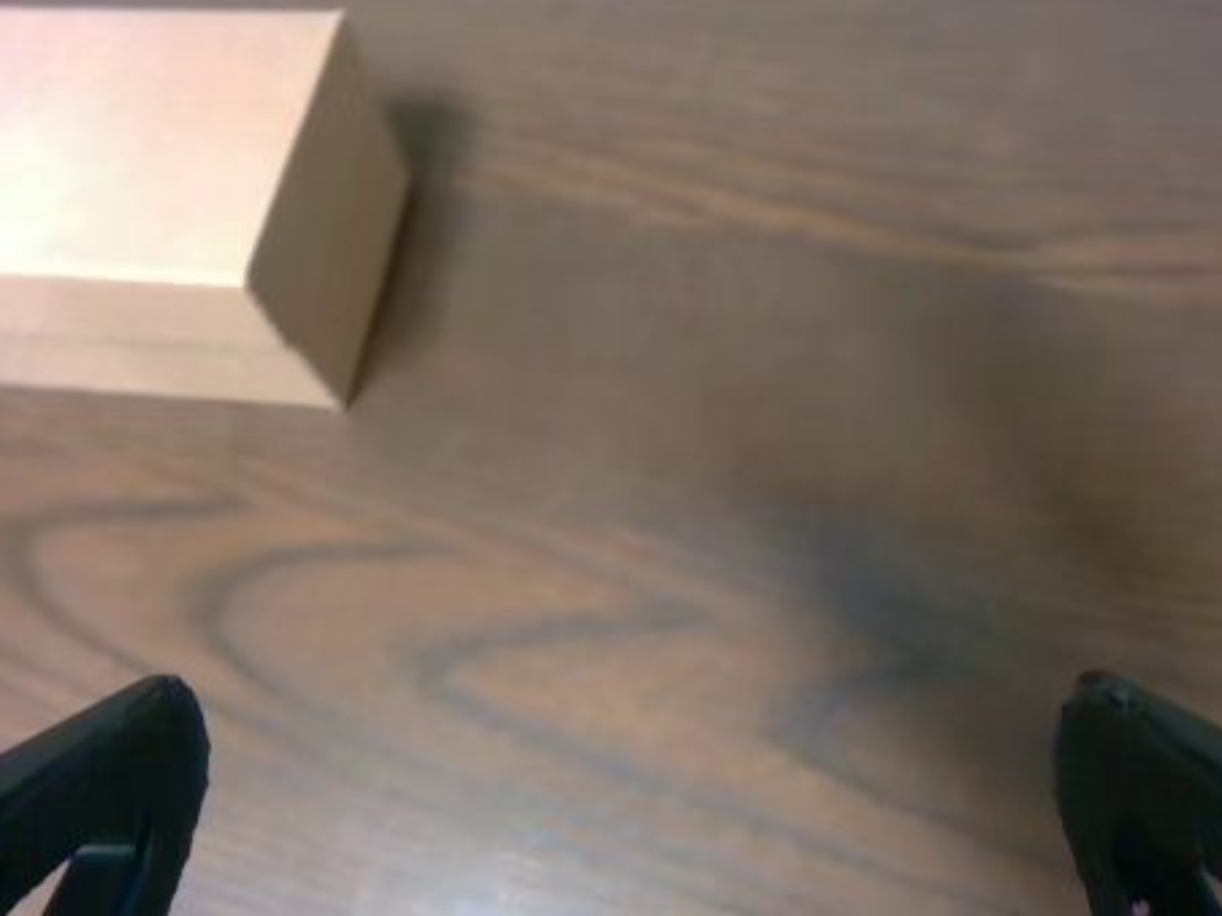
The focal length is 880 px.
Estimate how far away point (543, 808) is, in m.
0.310
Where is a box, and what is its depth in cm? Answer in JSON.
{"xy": [96, 193], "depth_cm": 31.0}
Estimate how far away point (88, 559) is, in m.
0.364
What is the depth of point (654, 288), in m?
0.404
